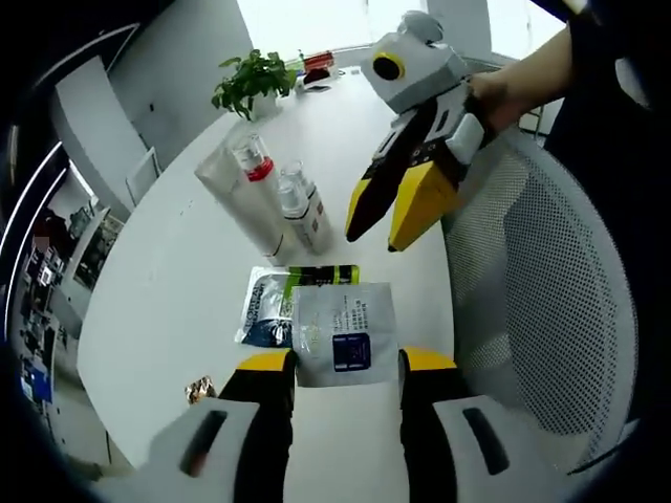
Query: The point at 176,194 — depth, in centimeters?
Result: 58.5
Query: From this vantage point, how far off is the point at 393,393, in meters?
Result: 0.195
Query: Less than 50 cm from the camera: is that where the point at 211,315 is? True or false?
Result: True
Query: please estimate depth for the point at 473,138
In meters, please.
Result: 0.093
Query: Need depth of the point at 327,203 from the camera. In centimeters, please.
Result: 37.4
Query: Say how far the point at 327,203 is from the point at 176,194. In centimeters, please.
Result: 58.6
